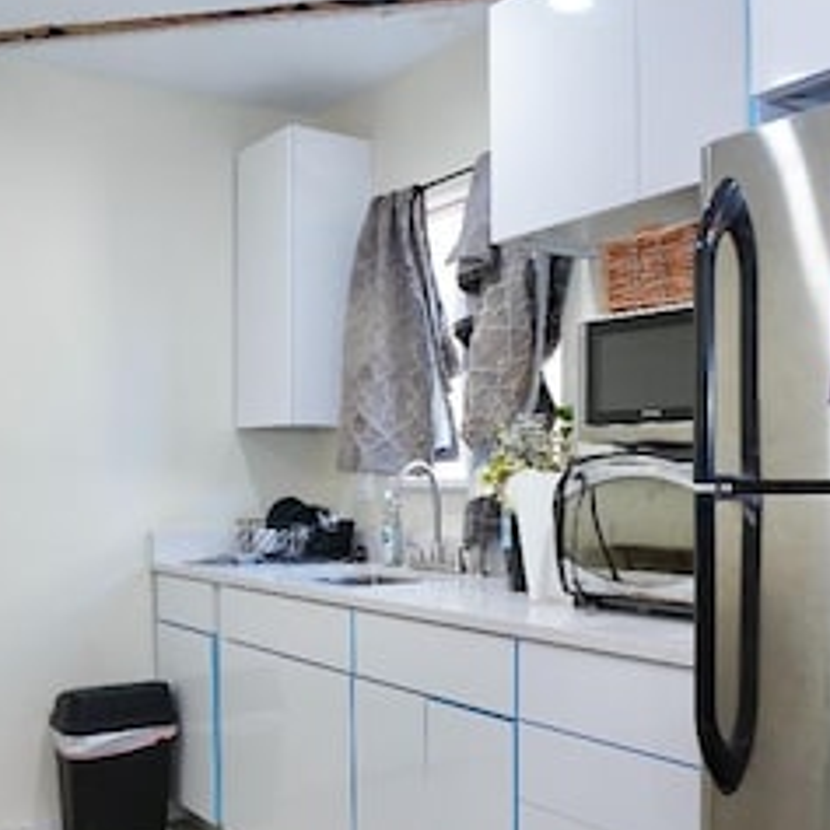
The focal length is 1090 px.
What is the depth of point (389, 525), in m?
3.647
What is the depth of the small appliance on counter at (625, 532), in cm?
231.8
